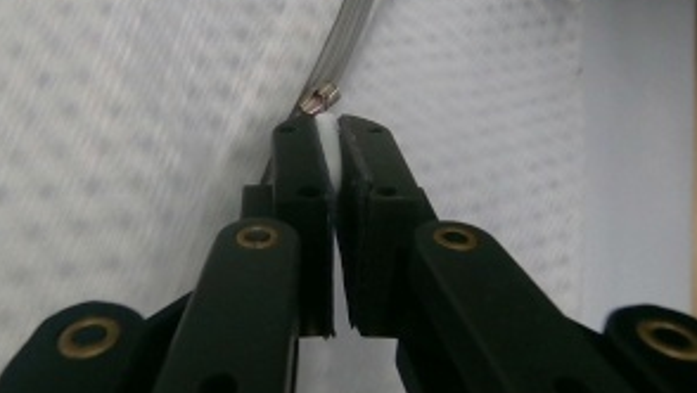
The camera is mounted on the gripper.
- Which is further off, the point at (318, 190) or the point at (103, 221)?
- the point at (103, 221)
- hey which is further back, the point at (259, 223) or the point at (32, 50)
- the point at (32, 50)
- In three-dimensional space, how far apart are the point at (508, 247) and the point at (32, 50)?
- approximately 13.9 centimetres
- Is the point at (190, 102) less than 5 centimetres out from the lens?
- nope
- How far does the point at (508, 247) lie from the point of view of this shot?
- approximately 15.3 centimetres
